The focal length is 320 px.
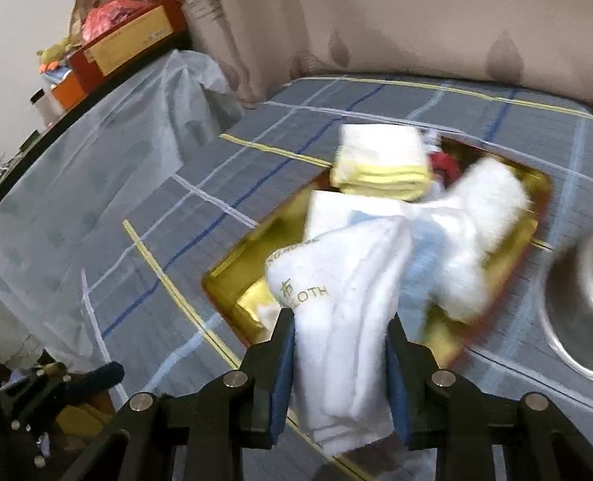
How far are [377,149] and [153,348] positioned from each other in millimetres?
267

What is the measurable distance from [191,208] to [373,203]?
0.28 m

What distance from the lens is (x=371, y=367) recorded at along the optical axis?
0.09m

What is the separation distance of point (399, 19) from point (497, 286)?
0.43 meters

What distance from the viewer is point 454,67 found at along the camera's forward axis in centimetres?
37.4

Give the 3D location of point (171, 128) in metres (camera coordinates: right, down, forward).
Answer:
(-0.366, -0.316, 0.822)

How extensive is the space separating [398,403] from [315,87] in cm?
57.6

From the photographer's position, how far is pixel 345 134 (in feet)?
0.82

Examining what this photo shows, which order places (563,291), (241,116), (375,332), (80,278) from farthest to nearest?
(241,116) → (80,278) → (563,291) → (375,332)

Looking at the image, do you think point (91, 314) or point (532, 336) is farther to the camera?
point (91, 314)

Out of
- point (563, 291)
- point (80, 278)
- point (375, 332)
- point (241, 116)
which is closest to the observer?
point (375, 332)

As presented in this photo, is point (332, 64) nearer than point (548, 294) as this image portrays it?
No

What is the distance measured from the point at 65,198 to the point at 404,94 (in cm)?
86.3

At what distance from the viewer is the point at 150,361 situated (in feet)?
0.87

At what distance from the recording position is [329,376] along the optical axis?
0.09 meters

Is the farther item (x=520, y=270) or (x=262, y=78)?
(x=262, y=78)

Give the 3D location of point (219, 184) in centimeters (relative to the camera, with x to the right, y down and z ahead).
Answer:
(-10.6, -7.6, 42.2)

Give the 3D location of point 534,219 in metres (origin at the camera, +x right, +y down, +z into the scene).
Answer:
(0.161, -0.014, 0.172)

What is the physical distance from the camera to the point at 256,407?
70mm

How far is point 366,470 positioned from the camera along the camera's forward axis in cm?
15.3

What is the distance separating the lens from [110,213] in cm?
81.3

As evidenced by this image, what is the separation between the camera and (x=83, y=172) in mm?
722

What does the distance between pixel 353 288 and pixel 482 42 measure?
1.386 ft
